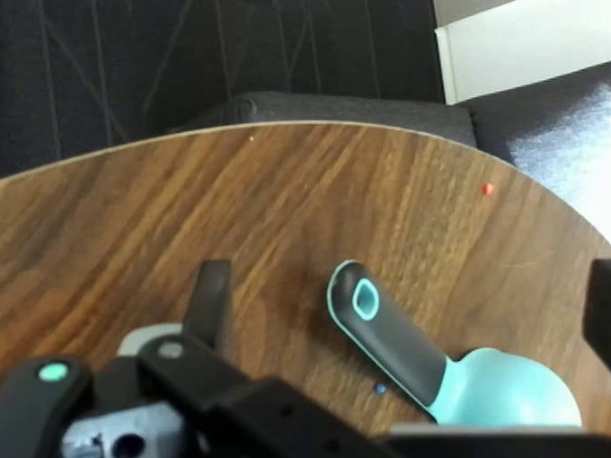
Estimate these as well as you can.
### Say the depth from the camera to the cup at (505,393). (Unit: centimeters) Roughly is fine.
25 cm

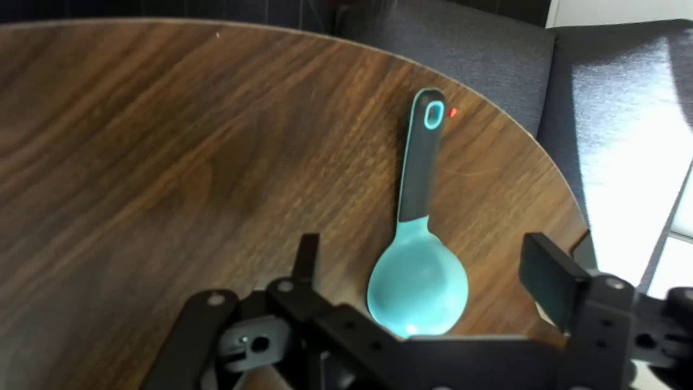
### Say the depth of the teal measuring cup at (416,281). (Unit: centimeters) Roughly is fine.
22 cm

